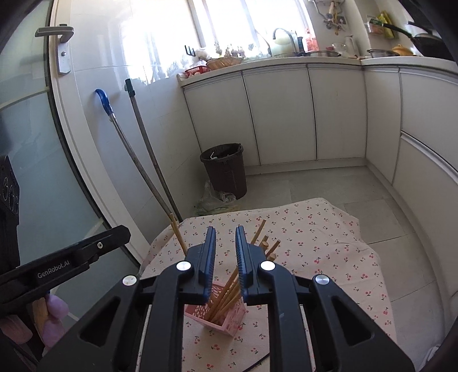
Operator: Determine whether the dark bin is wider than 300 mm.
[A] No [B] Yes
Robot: A
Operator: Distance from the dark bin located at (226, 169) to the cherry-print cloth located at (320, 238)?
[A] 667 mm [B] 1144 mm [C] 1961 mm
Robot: A
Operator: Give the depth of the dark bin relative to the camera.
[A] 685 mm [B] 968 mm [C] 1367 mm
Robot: B
